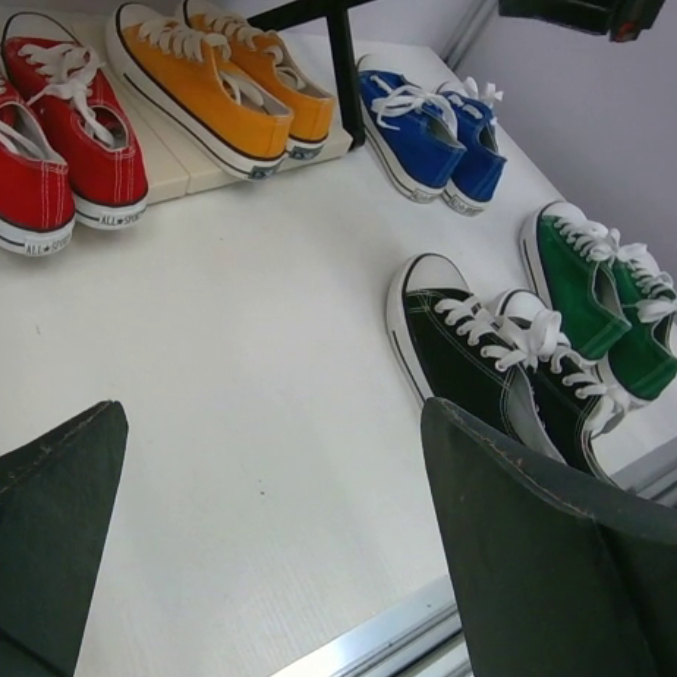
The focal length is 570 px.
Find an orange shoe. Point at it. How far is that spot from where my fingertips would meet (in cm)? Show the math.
Where the fingertips would meet: pixel (271, 415), depth ≈ 14.9 cm
Orange shoe: pixel (175, 65), depth ≈ 54.0 cm
Forward = object depth − fingertip depth = 54.0 − 14.9 = 39.1 cm
Right of the fingertips ≈ -8.9 cm
Down from the fingertips ≈ -28.1 cm
Distance = √(forward² + right² + down²) = √(39.1² + (-8.9)² + (-28.1)²) = 49.0 cm
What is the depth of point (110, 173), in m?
0.41
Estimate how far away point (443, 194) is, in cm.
69.5
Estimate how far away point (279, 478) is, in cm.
41.6
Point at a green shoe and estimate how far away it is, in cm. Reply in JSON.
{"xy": [569, 252], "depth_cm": 63.7}
